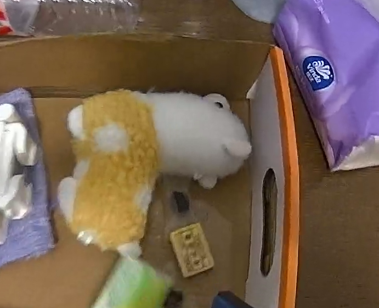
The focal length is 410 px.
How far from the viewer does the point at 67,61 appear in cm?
28.8

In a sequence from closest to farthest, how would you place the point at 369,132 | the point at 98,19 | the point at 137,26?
the point at 369,132, the point at 98,19, the point at 137,26

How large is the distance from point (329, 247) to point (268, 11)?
21.8 centimetres

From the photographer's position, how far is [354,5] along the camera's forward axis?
0.935 feet

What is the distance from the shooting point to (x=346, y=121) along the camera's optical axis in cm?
27.2

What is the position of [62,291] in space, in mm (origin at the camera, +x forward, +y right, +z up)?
(259, -85, -95)

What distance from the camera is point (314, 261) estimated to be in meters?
0.281

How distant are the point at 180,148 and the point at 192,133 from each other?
0.012 m

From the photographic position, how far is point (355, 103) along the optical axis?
0.268 meters

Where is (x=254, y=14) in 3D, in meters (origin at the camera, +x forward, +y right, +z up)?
(0.370, 0.066, 0.131)

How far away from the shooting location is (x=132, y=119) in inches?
9.98

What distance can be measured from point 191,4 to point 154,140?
0.601 feet

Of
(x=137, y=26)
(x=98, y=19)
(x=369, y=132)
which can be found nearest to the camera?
(x=369, y=132)

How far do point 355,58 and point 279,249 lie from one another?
14.9cm

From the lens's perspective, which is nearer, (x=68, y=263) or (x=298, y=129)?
(x=68, y=263)

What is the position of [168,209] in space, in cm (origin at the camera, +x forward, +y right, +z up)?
(28.4, -1.4, -3.9)

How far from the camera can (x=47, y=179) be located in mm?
292

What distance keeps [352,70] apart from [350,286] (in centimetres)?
15.3

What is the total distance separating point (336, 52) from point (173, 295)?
0.208 metres

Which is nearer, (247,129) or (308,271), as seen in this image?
(308,271)

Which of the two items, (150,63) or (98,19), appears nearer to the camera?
(150,63)

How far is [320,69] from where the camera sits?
0.296 meters

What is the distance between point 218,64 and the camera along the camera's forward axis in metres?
0.291
